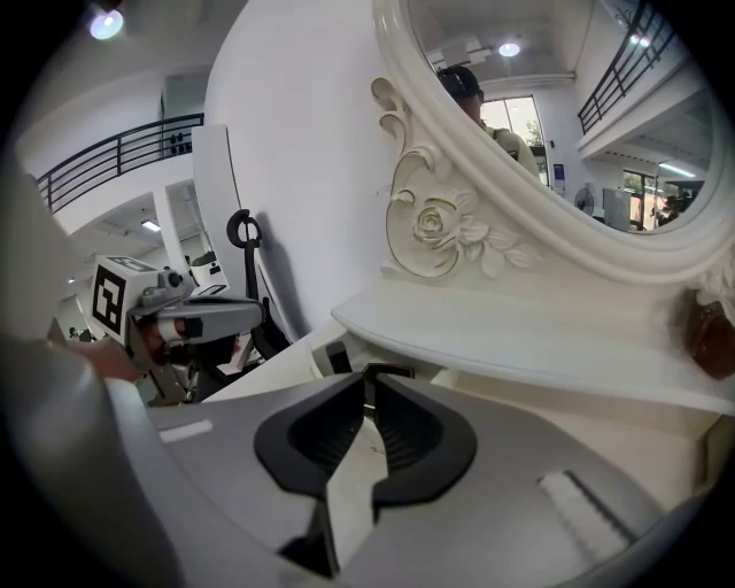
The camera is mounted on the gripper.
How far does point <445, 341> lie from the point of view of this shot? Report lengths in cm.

About 15.7 cm.

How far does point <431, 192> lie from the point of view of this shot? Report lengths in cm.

About 20.4 cm.

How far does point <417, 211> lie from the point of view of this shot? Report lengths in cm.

About 23.0 cm.

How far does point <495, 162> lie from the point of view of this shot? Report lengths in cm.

About 13.1 cm.

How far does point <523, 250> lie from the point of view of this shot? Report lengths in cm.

About 16.1 cm.

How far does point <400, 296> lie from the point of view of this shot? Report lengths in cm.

About 25.7 cm.

